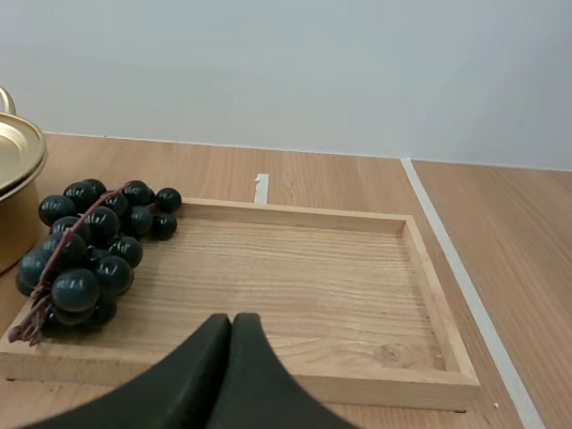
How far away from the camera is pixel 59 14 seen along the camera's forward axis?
40.4 cm

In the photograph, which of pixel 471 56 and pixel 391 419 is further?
pixel 471 56

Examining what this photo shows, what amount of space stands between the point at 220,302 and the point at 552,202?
1.212 ft

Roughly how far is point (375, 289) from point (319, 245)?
0.193ft

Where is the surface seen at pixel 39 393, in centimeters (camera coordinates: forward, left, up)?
(22.2, 13.5, -9.8)

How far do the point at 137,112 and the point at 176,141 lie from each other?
52 mm

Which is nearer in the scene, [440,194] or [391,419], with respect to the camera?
[391,419]

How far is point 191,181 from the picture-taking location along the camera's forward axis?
41.5 cm

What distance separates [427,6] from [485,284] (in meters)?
0.265

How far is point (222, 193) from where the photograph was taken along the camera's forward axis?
401mm

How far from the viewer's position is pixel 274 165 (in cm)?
45.6

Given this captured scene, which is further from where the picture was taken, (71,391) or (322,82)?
(322,82)

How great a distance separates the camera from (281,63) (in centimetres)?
43.0

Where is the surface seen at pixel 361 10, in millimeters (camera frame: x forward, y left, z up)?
(400, -73, 197)

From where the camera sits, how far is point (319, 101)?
0.453m

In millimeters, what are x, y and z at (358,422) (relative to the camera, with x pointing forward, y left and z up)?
(224, -39, -113)

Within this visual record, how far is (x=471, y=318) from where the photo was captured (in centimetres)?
29.3

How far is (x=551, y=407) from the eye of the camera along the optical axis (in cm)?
24.2

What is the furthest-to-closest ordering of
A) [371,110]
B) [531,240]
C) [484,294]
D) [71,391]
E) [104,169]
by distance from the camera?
1. [371,110]
2. [104,169]
3. [531,240]
4. [484,294]
5. [71,391]

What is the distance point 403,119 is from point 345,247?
0.204 metres

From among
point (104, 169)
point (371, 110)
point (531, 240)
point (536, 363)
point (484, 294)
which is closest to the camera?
point (536, 363)

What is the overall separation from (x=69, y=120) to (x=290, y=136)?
0.253m

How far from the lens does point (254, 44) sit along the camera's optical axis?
16.51 inches
